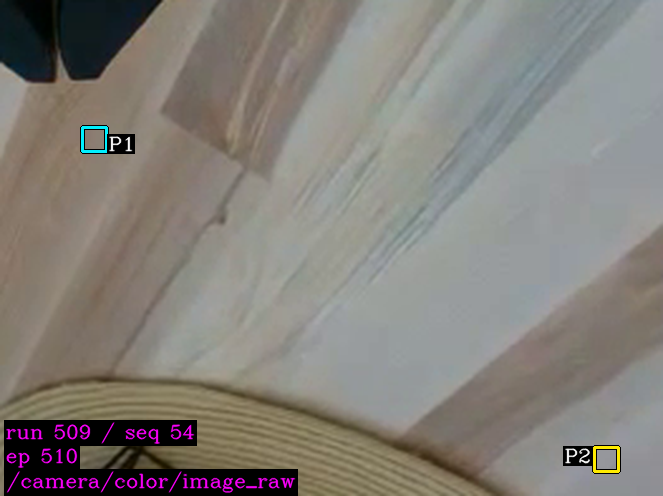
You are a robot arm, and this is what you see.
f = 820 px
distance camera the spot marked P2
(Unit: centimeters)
About 29.4 cm from the camera.
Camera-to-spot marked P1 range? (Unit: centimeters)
Looks like 26.6 cm.
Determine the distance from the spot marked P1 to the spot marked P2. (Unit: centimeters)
Somewhere around 19.6 cm.
